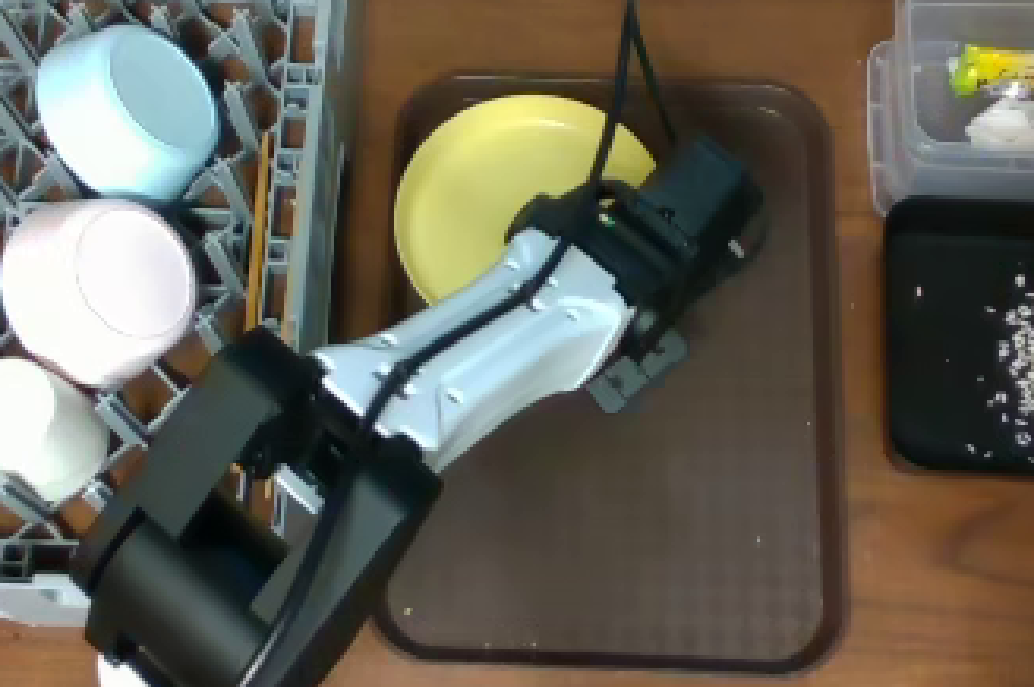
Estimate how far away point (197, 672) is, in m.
0.50
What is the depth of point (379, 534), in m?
0.48
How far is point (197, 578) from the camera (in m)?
0.50
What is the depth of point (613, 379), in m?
0.84
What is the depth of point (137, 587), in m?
0.51
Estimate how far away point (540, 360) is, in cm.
58.7
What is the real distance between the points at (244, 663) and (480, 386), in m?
0.13
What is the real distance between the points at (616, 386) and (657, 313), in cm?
17.9
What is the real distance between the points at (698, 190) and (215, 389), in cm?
31.1
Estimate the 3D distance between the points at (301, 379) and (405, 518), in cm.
6.3
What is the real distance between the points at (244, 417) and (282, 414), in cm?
3.1
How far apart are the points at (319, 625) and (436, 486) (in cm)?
6.1
